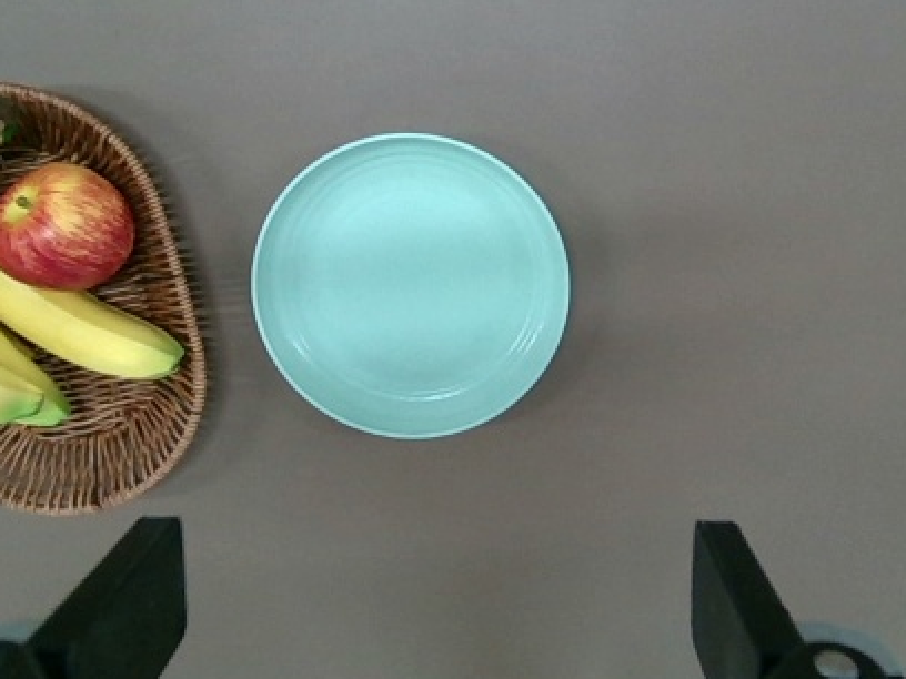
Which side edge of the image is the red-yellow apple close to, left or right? left
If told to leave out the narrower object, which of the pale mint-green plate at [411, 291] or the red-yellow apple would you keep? the pale mint-green plate
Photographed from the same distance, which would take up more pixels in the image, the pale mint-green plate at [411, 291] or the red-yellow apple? the pale mint-green plate
